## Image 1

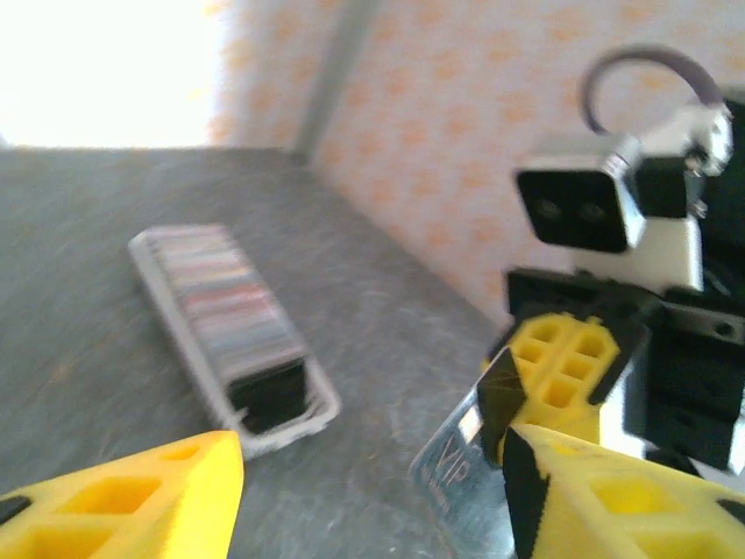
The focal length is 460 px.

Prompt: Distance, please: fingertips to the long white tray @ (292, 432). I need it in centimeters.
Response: 29.9 centimeters.

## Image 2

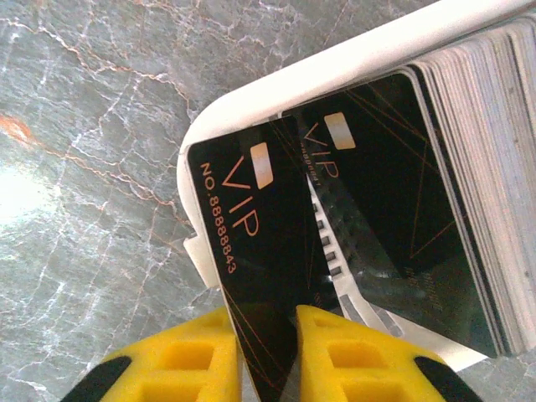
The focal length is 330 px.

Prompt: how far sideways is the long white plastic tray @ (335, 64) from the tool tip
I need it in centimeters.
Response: Right: 1.4 centimeters.

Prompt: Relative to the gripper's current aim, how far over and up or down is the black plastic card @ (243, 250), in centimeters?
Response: Left: 0.7 centimeters / up: 3.1 centimeters.

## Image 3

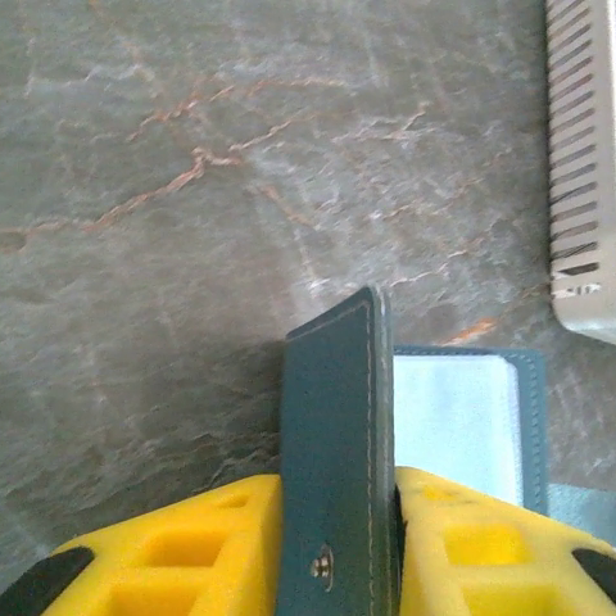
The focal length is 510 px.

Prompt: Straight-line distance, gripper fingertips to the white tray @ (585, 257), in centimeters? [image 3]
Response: 18.2 centimeters.

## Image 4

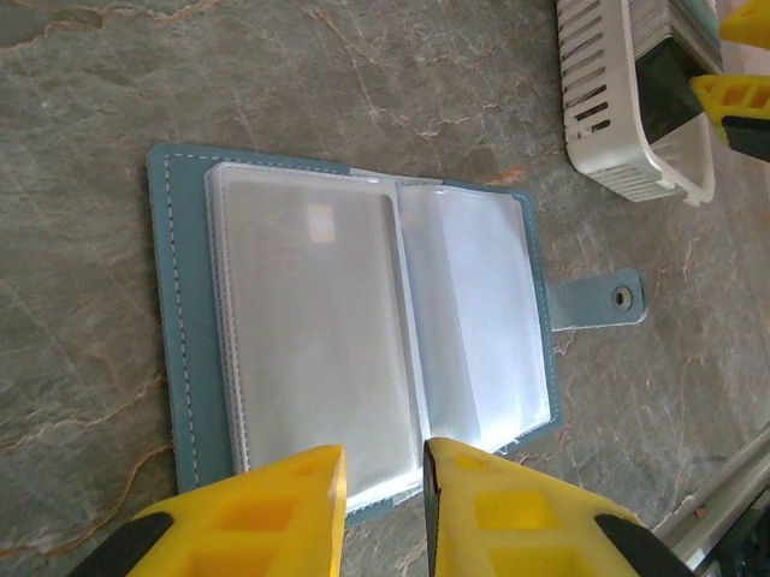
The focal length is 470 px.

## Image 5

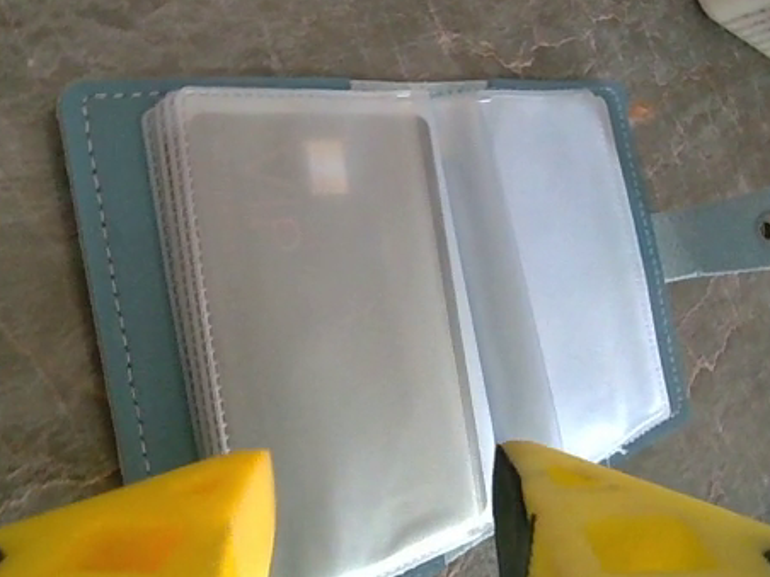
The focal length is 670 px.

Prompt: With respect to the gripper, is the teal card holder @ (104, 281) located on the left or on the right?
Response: Left.

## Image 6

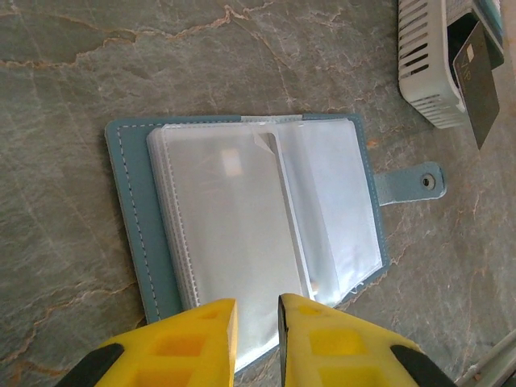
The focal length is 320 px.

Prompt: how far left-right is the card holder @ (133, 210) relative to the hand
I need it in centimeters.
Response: Left: 4.2 centimeters.

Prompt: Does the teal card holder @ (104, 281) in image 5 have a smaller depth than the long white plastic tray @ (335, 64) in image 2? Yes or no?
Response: No.

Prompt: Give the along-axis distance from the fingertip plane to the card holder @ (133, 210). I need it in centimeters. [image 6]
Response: 2.4 centimeters.

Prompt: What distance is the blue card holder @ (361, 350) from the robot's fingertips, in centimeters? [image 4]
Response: 4.6 centimeters.

